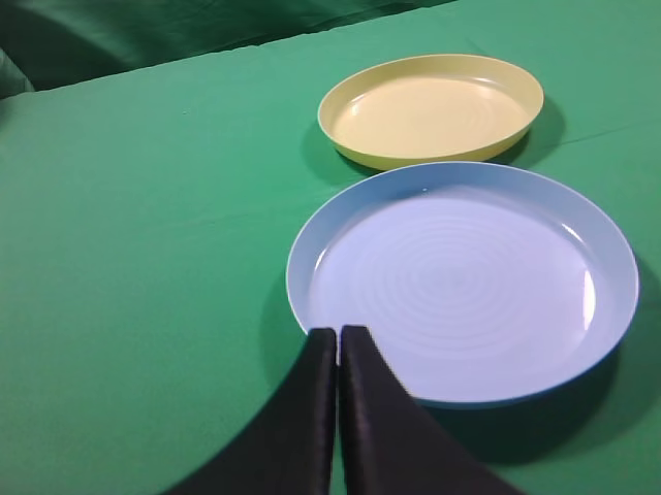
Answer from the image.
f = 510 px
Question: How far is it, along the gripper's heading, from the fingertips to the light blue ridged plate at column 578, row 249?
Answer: 18.8 centimetres.

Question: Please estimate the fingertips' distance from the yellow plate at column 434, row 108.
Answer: 40.9 centimetres.

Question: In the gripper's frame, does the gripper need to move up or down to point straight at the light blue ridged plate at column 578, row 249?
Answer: Down.

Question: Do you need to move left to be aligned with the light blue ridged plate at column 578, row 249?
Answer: No.

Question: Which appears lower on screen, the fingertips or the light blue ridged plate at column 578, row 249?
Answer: The fingertips.

